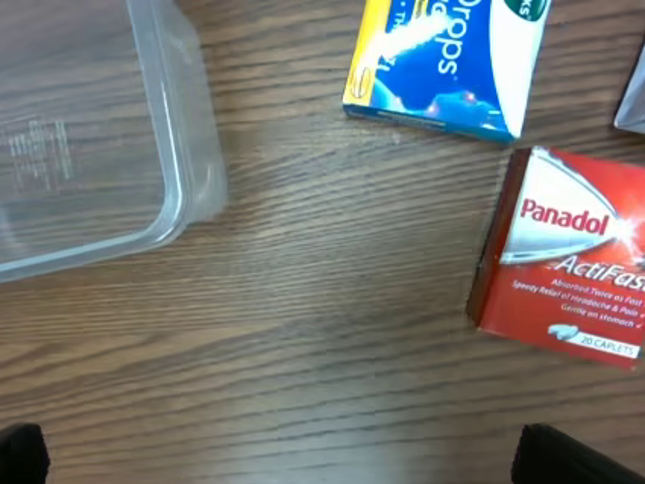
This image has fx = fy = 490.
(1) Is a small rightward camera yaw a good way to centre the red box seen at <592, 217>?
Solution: yes
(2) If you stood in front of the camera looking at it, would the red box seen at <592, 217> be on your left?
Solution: yes
